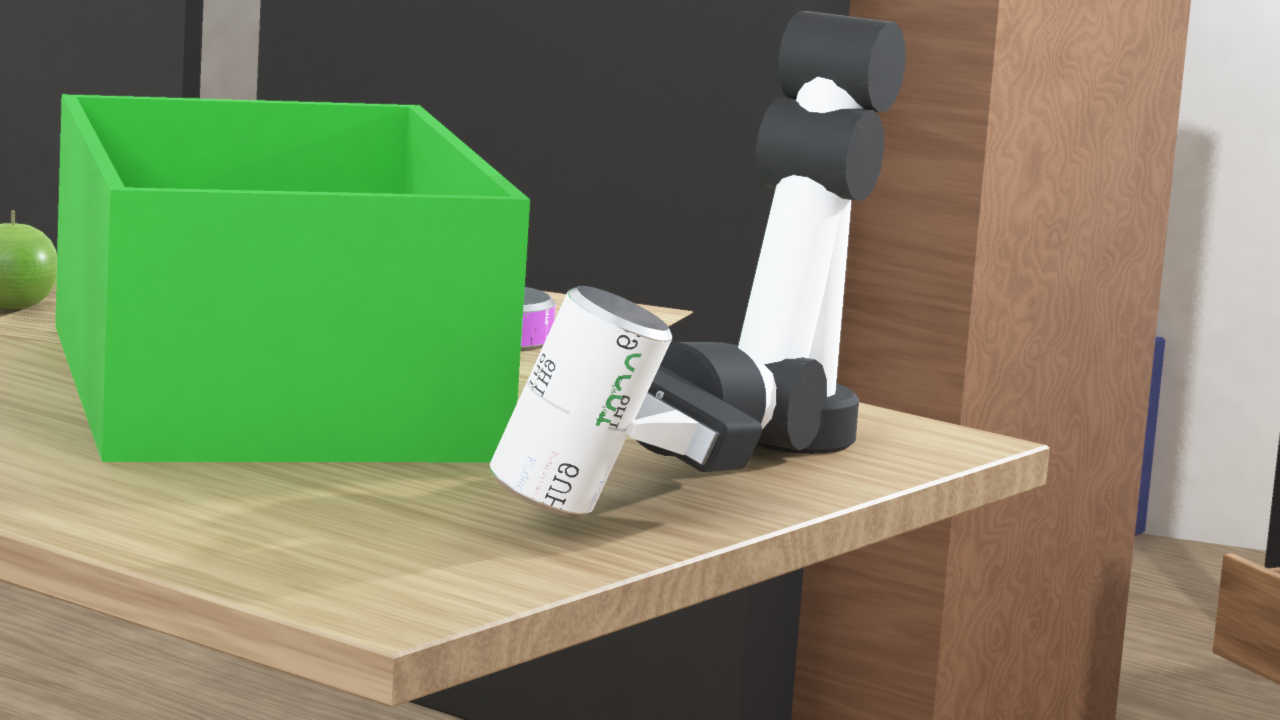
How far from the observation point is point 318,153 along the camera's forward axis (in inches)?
92.53

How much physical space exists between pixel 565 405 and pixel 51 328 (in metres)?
0.623

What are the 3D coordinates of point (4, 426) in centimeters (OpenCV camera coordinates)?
(-40.5, 4.2, 205.4)

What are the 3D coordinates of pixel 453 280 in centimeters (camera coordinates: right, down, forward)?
(-11.7, -5.0, 201.2)

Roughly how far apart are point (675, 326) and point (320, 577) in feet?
5.416

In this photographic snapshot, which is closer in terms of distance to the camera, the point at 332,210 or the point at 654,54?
the point at 332,210

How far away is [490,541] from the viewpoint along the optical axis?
6.142 feet

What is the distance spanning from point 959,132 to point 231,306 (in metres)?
1.447

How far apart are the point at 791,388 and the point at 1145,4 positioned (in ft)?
5.092

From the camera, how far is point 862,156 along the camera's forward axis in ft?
6.885

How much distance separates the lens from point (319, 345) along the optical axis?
2001 millimetres

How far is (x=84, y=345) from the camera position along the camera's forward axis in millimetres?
2107

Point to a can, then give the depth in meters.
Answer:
[580, 401], 1.843 meters

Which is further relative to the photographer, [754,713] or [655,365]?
[754,713]

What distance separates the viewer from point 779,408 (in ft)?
6.799

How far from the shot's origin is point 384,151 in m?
2.362

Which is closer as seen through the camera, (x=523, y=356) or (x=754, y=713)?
(x=523, y=356)

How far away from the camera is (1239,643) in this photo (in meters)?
3.251
